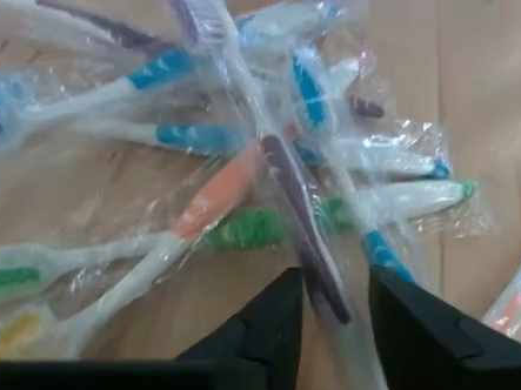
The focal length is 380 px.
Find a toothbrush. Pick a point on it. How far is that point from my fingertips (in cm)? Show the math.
Where the fingertips would meet: pixel (340, 281), depth: about 11.0 cm
Toothbrush: pixel (2, 274), depth: about 8.8 cm
Forward = object depth - fingertip depth = 8.8 - 11.0 = -2.2 cm
Right of the fingertips: about -8.1 cm
Down from the fingertips: about -0.5 cm
Straight-line distance = sqrt(forward^2 + right^2 + down^2) = sqrt((-2.2)^2 + (-8.1)^2 + (-0.5)^2) = 8.4 cm
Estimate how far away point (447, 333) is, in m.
0.067
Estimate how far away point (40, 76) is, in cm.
13.0
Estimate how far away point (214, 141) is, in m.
0.133
